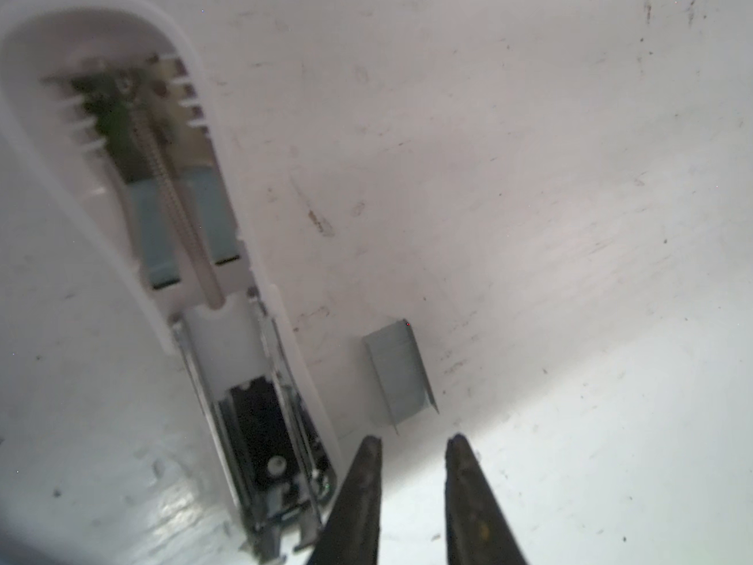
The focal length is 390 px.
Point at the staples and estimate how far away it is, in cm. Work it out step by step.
Pixel: (401, 373)
Edges: (384, 327), (415, 414)
Span in pixels = sqrt((415 - 384)^2 + (414 - 327)^2) = 92 px
Real span: about 2.6 cm
Depth = focal length * real span / span in pixels = 390 * 2.6 / 92 = 11.0 cm
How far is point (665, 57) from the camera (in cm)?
13.1
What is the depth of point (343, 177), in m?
0.102
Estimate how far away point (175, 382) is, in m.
0.094
